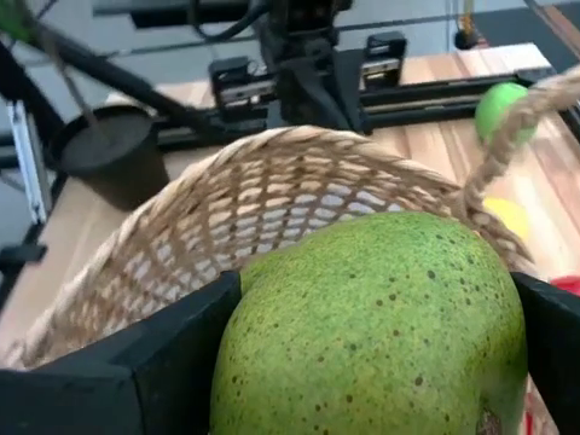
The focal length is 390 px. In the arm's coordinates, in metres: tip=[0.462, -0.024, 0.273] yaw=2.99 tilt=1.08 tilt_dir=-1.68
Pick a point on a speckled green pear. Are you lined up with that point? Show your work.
Speckled green pear: pixel (369, 326)
Spot straight below the gripper: (379, 286)
Offset right in the image ~ -0.003 m
Offset up in the image ~ -0.025 m
Image right, in the arm's axes = (cos(yaw), sin(yaw)) = (cos(2.99), sin(2.99)) = (-0.989, 0.151)
Image up, in the arm's axes = (-sin(yaw), cos(yaw)) = (-0.151, -0.989)
Move = offset right * image right + offset up * image up = -0.003 * (-0.989, 0.151) + (-0.025) * (-0.151, -0.989) = (0.007, 0.024) m
Goal = tip + move = (0.462, -0.024) + (0.007, 0.024) = (0.469, 0.000) m
Distance to move = sqrt(0.007**2 + 0.024**2) = 0.025 m
Lined up (within 0.02 m)? 0.025 >= 0.02, so no
